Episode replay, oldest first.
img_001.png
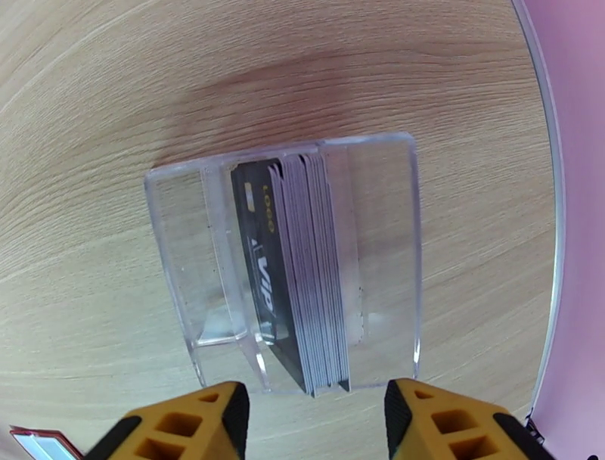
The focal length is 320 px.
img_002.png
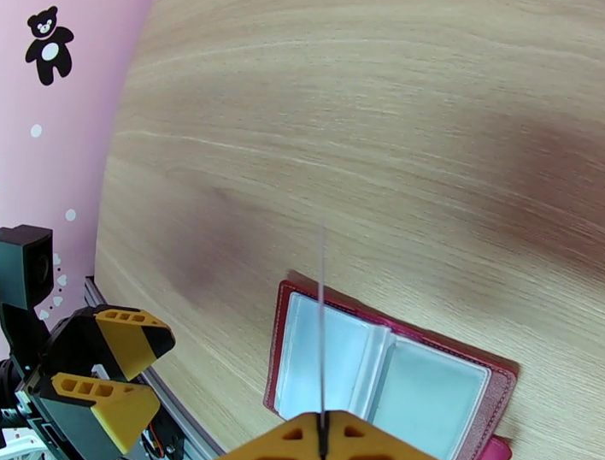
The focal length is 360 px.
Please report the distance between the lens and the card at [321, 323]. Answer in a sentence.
The estimated depth of the card at [321, 323] from the camera is 20.2 centimeters.
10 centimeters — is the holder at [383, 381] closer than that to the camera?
no
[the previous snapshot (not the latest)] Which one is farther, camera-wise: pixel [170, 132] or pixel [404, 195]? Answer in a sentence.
For pixel [170, 132] versus pixel [404, 195], the deeper object is pixel [404, 195].
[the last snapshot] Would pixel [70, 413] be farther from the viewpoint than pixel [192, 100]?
no
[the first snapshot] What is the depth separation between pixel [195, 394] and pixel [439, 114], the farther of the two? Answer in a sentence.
The depth offset of pixel [439, 114] relative to pixel [195, 394] is 8.5 centimeters.
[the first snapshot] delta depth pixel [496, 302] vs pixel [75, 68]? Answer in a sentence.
Depth-wise, pixel [496, 302] exceeds pixel [75, 68] by 7.2 centimeters.
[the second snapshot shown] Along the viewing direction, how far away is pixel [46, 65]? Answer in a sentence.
From where the picture was taken, pixel [46, 65] is about 42.8 centimeters away.
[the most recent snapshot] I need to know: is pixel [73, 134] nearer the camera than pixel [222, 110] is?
no
